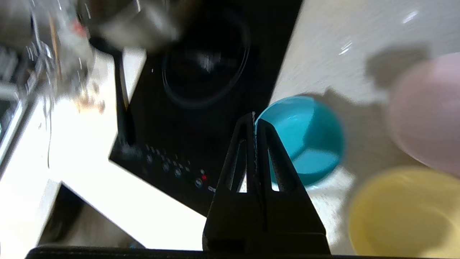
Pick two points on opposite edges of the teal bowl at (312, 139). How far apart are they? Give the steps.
Actual span ~ 10.5 cm
Edges: (285, 98), (333, 170)
Span in the image = sqrt((333 - 285)**2 + (170 - 98)**2) = 87 px
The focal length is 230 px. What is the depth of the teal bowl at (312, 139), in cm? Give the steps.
Distance from the camera = focal length * actual span / span in the image = 230 * 10.5 / 87 = 27.8 cm
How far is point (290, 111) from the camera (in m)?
0.307
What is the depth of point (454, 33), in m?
0.271
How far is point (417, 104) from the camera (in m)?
0.276
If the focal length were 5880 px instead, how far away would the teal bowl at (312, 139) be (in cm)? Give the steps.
Distance from the camera = focal length * actual span / span in the image = 5880 * 10.5 / 87 = 709.7 cm
